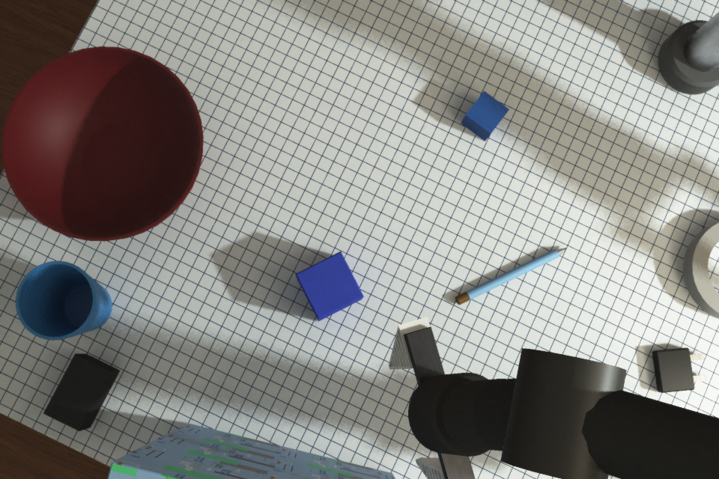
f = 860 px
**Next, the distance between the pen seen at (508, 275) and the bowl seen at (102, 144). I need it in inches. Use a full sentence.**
From the pen seen at (508, 275) to the bowl seen at (102, 144) it is 18 in.

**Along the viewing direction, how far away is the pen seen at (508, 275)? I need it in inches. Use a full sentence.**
The distance between the lens and the pen seen at (508, 275) is 36 in.

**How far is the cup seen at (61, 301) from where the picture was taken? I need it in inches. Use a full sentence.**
The distance between the lens and the cup seen at (61, 301) is 35 in.

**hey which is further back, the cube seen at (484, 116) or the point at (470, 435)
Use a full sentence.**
Given the cube seen at (484, 116) and the point at (470, 435), the farther one from the lens is the cube seen at (484, 116).

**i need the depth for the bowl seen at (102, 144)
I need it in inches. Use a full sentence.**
The bowl seen at (102, 144) sits 36 in from the camera.

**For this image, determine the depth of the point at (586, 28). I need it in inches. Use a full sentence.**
Along the camera's viewing axis, the point at (586, 28) is 38 in out.

